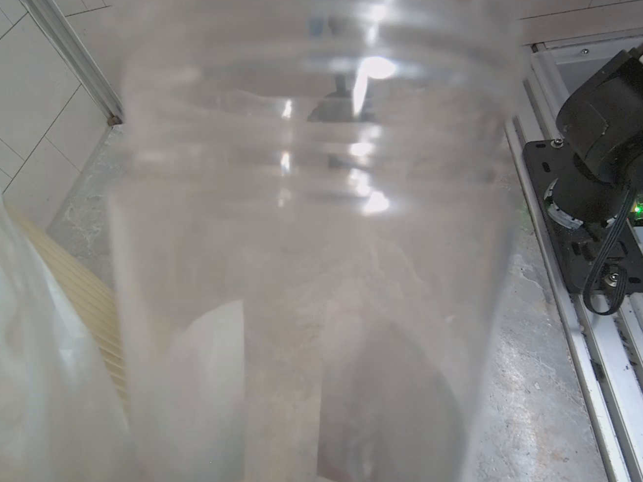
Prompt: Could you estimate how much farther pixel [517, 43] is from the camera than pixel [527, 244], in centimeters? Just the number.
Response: 16.9

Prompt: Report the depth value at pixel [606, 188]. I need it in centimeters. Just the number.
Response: 34.7

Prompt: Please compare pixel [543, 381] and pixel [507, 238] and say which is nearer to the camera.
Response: pixel [543, 381]

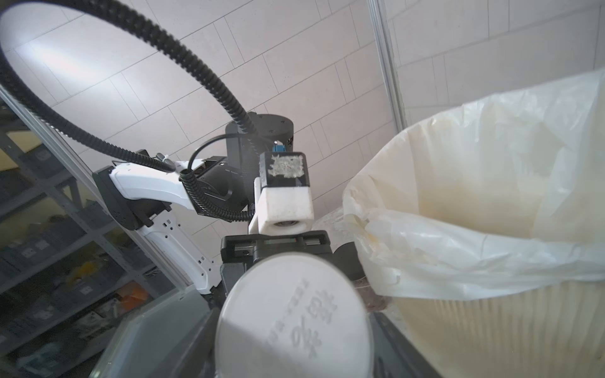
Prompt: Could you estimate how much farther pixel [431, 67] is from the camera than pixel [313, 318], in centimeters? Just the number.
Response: 51.9

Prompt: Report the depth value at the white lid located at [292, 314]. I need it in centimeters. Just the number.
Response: 8.1

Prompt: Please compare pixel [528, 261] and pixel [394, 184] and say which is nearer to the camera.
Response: pixel [528, 261]

